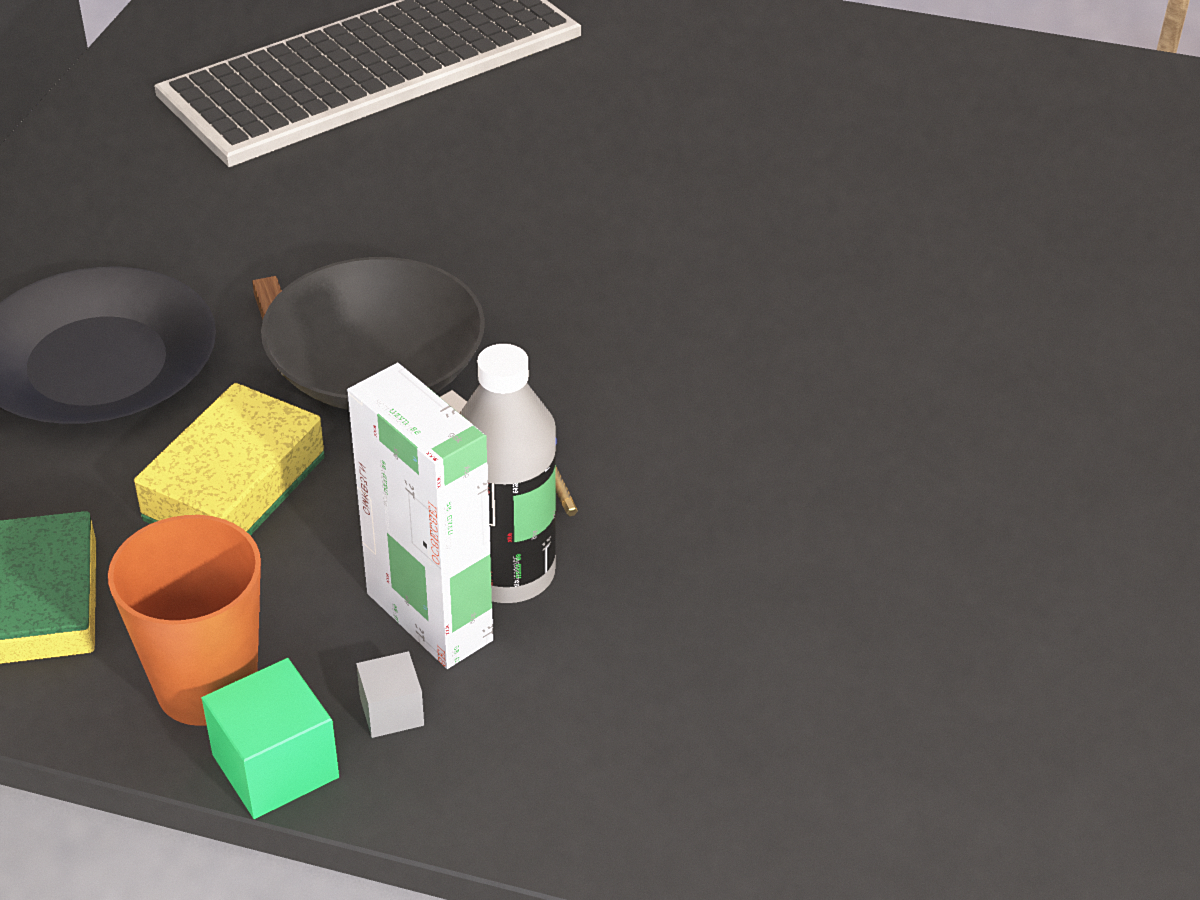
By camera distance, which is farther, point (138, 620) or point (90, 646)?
point (90, 646)

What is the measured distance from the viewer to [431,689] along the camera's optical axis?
120.6 centimetres

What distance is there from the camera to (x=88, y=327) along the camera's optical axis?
1.45 metres

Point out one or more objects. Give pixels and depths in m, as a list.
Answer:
- sponge (233, 461): 1.295 m
- bowl (371, 326): 1.450 m

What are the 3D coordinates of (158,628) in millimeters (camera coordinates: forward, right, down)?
(1104, -250, 101)

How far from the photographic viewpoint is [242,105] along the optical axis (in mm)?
1643

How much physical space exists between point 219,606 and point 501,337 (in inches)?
13.78

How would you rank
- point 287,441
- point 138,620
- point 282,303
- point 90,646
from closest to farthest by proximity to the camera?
point 138,620, point 90,646, point 287,441, point 282,303

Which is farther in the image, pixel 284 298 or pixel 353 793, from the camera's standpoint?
pixel 284 298

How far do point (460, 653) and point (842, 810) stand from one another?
0.26m

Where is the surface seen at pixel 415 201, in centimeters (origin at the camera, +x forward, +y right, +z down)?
(157.6, -14.9, -20.1)

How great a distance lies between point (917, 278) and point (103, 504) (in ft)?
2.09

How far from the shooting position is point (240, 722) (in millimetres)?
1114

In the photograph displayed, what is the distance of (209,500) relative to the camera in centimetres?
126.8

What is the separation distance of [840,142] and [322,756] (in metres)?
0.77

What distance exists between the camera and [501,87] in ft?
5.58

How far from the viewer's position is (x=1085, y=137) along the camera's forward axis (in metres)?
1.66

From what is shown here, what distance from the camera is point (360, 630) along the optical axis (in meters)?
1.24
